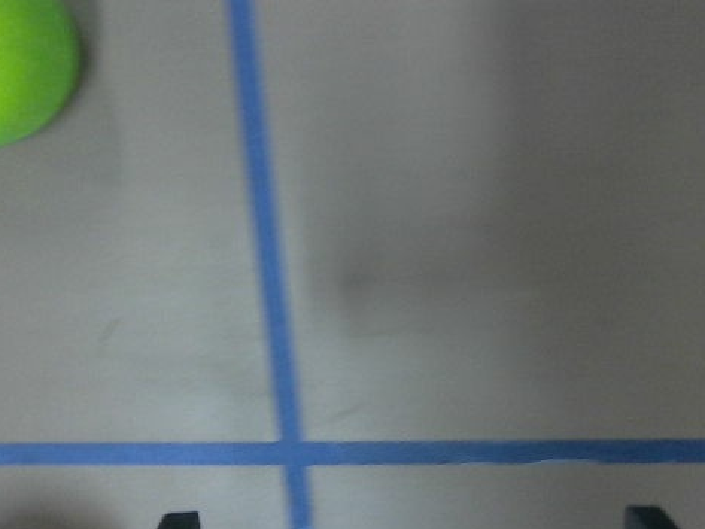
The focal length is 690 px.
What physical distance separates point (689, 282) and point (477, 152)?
87 mm

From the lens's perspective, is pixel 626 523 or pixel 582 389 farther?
pixel 582 389

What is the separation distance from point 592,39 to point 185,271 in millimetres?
167

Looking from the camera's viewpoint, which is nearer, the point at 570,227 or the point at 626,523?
the point at 626,523

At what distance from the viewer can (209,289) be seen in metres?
0.264

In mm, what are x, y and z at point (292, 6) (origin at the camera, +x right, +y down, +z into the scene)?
(-21, -90, 243)

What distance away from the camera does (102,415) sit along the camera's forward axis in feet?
0.911

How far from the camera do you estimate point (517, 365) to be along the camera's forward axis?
25.4cm

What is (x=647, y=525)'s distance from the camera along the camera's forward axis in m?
0.133

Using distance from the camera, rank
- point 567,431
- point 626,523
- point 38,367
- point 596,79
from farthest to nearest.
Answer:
1. point 38,367
2. point 567,431
3. point 596,79
4. point 626,523

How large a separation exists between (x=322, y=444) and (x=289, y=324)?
5.0 centimetres

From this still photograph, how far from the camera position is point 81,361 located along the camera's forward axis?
275 mm

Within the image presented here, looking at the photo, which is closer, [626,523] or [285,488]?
[626,523]

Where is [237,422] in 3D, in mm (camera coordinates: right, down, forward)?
(-45, 62, 271)

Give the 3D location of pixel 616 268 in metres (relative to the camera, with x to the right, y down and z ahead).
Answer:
(0.093, 0.002, 0.245)

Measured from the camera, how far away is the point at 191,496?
279mm

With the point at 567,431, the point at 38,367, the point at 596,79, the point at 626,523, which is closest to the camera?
the point at 626,523

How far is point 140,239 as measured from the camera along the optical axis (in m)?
0.264

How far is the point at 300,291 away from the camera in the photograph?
10.23 inches

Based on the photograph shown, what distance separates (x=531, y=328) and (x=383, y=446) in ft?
0.237

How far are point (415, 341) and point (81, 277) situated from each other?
0.431ft

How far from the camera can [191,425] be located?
27.4 centimetres

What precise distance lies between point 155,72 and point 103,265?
76mm
